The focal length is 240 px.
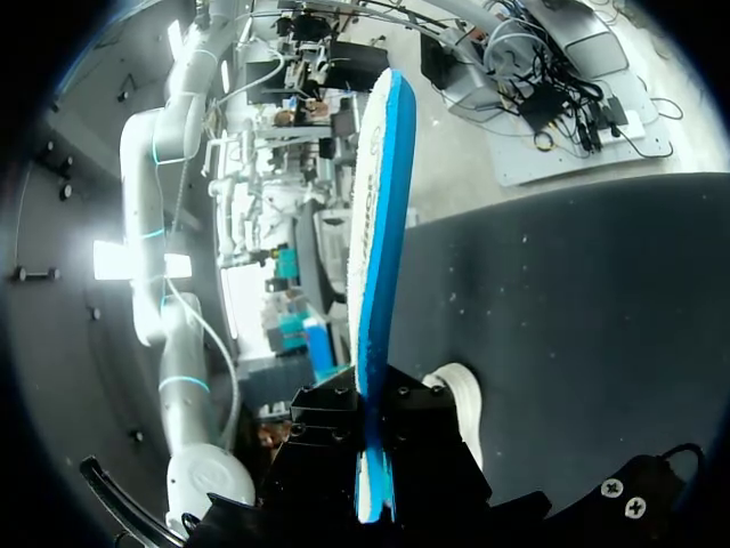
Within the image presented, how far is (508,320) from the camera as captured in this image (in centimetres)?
23.5

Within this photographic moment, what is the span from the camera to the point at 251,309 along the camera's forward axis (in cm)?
482.5

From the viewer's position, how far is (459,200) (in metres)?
1.190

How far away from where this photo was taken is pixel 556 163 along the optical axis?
1.944 ft

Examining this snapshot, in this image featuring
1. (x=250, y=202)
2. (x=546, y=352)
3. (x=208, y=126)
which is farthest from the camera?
(x=208, y=126)

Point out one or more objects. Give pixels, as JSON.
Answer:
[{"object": "insole", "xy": [376, 251]}]

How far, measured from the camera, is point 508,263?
0.747 ft

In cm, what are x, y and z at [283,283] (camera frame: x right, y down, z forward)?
(-193.3, 6.7, 505.3)

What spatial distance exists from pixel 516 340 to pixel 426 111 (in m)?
1.564

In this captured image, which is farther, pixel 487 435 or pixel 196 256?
pixel 196 256

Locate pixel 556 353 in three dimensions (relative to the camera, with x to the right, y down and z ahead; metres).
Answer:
(0.180, 0.071, 0.177)

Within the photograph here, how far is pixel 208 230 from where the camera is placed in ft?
13.526

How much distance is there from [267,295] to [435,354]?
17.071 ft

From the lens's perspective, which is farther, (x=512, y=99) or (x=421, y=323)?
(x=512, y=99)

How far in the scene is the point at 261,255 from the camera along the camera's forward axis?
1.554m

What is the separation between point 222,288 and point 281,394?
144.22 inches

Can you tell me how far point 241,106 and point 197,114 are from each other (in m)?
5.987

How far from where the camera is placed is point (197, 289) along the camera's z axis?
4120 mm
